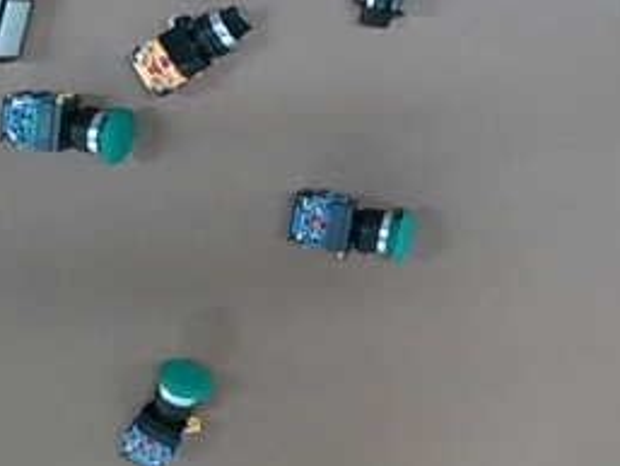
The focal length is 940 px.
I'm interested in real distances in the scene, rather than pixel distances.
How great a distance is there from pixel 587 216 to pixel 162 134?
0.296 m

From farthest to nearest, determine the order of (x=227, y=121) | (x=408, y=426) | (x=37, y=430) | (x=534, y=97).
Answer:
(x=37, y=430), (x=408, y=426), (x=227, y=121), (x=534, y=97)

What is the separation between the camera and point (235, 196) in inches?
25.99

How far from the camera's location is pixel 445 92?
2.022 ft

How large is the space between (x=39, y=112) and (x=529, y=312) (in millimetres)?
356

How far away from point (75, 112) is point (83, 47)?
45 mm

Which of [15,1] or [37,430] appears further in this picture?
[37,430]

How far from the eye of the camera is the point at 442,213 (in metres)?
0.640

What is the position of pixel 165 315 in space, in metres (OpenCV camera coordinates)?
(-0.101, 0.058, 0.694)

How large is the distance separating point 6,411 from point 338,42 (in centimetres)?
37.3

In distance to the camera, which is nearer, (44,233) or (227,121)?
(227,121)

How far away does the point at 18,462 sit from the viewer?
74.7cm

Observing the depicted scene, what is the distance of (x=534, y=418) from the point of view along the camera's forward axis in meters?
0.672

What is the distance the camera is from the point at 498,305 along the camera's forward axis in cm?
65.2

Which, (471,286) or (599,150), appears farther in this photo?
(471,286)

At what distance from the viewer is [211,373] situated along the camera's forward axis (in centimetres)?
70.1

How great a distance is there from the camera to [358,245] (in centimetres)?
62.9

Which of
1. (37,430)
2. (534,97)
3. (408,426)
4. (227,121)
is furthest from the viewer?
(37,430)

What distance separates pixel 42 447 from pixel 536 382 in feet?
1.222

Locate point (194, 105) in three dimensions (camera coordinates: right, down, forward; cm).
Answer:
(-7.6, -8.7, 64.7)

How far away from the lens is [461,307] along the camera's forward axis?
657 millimetres

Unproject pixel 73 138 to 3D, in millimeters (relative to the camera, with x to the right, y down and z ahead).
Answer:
(-153, -63, 640)

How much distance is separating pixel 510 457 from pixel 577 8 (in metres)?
0.328
